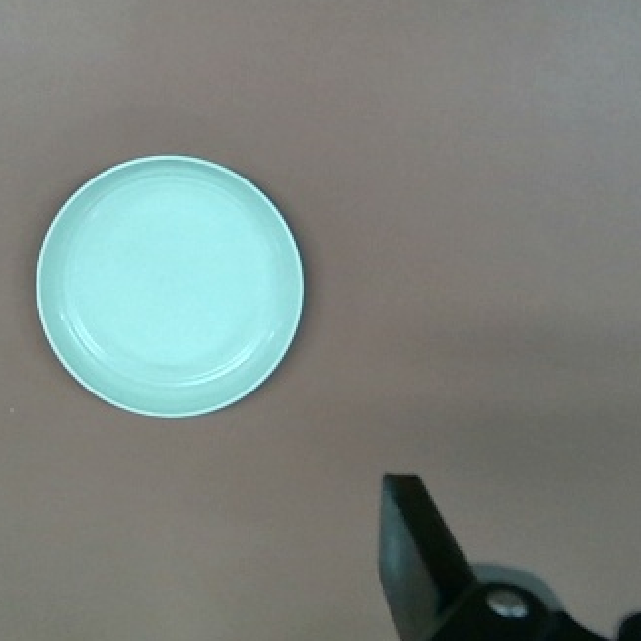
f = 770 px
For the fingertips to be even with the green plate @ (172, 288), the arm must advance 0.423 m.
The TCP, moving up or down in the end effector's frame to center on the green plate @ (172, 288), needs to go 0.047 m down.
